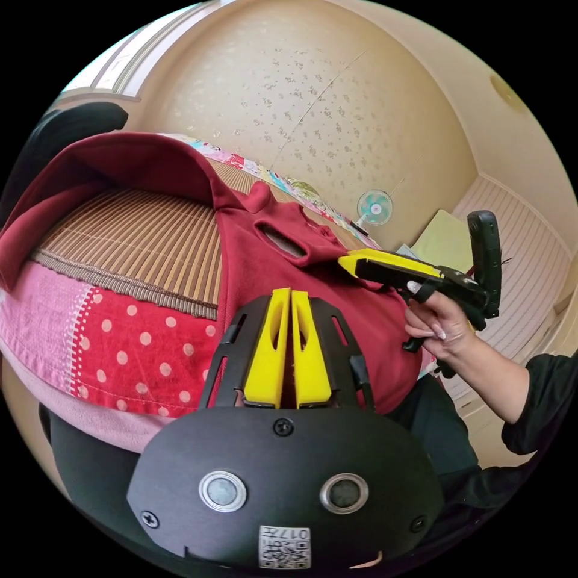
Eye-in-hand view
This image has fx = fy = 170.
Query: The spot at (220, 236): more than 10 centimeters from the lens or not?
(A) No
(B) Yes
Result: B
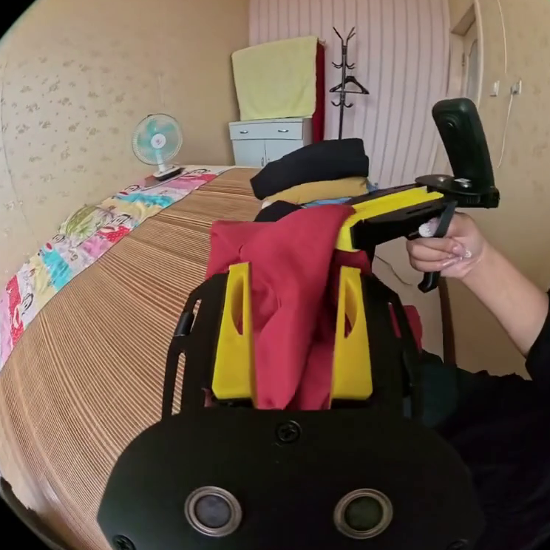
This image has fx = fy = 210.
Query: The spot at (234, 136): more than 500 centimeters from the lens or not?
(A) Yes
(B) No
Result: B
